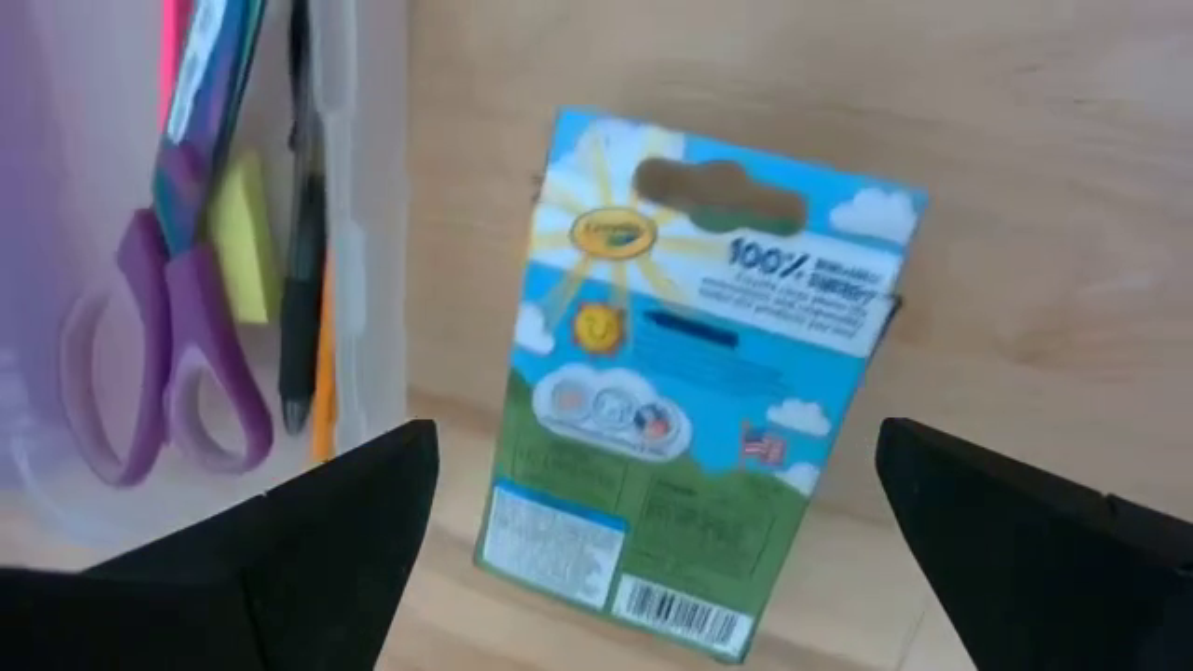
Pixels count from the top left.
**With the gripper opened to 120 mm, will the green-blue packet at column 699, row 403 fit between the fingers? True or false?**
True

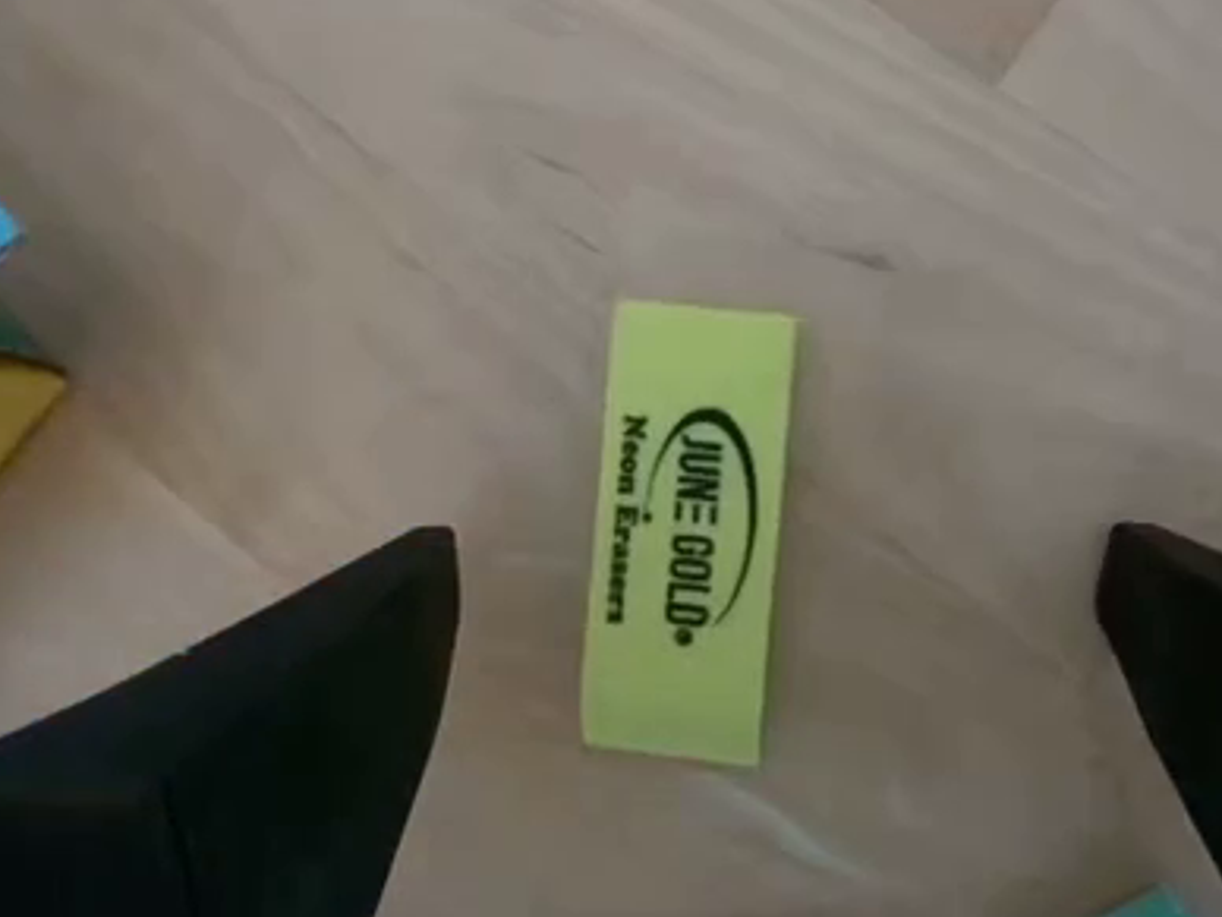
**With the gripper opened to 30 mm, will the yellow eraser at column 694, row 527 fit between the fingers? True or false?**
True

